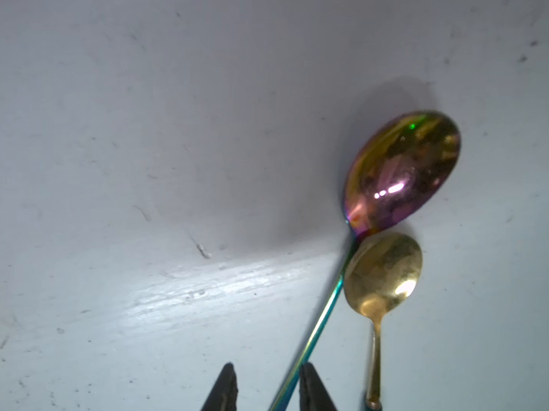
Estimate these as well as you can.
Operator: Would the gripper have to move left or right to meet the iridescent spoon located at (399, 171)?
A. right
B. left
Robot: A. right
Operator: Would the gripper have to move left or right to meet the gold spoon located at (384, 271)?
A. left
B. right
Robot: B. right
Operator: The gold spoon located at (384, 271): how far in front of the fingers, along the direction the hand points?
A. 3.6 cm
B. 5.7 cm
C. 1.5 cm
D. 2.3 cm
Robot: A. 3.6 cm
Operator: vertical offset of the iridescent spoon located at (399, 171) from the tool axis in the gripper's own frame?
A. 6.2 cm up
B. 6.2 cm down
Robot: A. 6.2 cm up
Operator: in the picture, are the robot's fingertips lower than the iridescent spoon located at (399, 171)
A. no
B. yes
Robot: B. yes
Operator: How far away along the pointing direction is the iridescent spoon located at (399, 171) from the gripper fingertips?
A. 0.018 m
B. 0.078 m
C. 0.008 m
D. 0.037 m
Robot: D. 0.037 m
